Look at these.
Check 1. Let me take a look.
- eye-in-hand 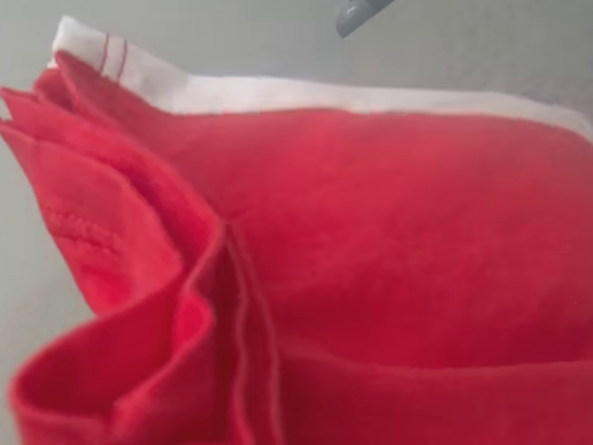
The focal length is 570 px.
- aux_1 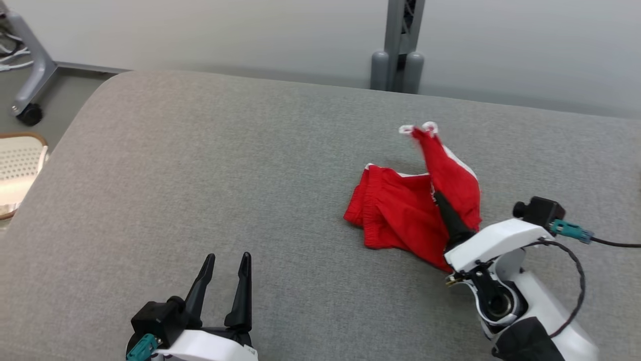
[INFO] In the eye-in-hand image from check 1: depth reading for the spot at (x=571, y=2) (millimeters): 209
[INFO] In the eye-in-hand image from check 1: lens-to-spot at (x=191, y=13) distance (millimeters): 613
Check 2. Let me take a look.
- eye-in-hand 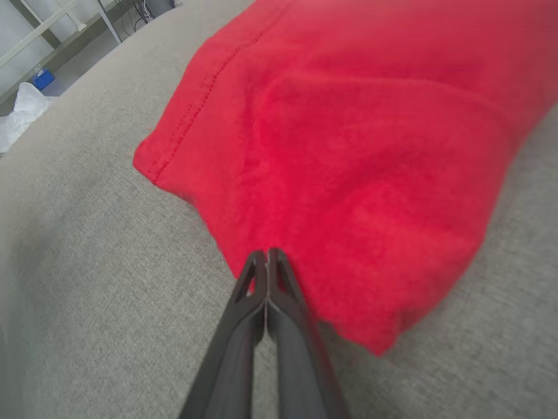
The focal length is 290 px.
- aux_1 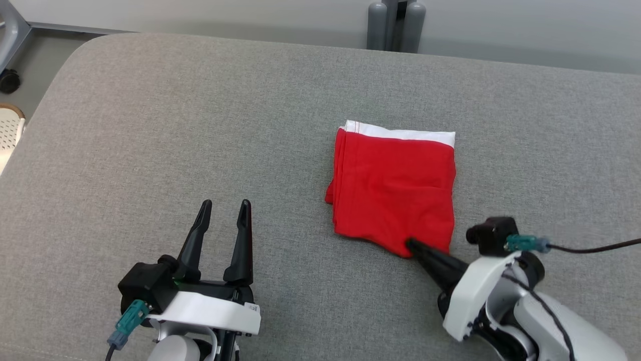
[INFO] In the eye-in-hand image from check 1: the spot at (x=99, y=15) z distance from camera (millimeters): 610
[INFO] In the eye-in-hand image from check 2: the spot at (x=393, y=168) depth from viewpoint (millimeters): 97
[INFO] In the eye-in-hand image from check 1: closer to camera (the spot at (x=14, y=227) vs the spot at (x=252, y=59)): spot at (x=252, y=59)
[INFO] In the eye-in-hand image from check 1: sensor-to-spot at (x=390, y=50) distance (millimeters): 276
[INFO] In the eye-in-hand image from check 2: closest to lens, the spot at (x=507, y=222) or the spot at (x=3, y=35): spot at (x=507, y=222)
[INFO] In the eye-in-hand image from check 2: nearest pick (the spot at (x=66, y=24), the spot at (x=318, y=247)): spot at (x=318, y=247)
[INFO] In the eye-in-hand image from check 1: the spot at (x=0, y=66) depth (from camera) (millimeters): 656
